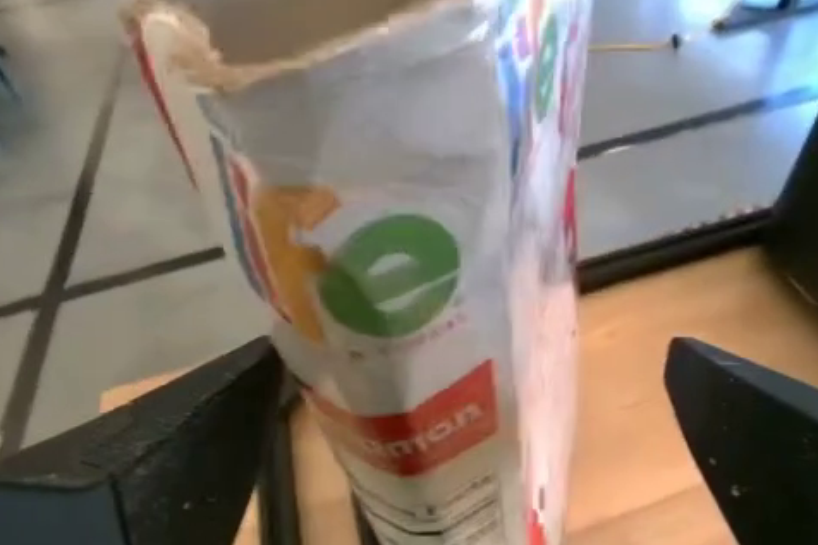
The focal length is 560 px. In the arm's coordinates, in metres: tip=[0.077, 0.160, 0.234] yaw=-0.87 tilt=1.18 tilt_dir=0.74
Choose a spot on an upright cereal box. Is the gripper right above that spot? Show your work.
Upright cereal box: at (416, 255)
Going straight down, the gripper lands at: (472, 357)
Gap right in the image ≈ -0.007 m
Gap up in the image ≈ -0.008 m, ignoring height (the point only appears above the landing spot because of the viewpoint)
Image right, in the arm's axes = (cos(yaw), sin(yaw)) = (cos(-0.87), sin(-0.87)) = (0.645, -0.764)
Image up, in the arm's axes = (-sin(yaw), cos(yaw)) = (0.764, 0.645)
Move = gap right × image right + gap up × image up = -0.007 × (0.645, -0.764) + (-0.008) × (0.764, 0.645) = (-0.011, 0.000) m
Goal = tip + move = (0.077, 0.160) + (-0.011, 0.000) = (0.066, 0.160) m
Length of the move = √((-0.011)² + 0.000²) = 0.011 m
Lined up (within 0.02 m)? 0.011 < 0.02, so yes
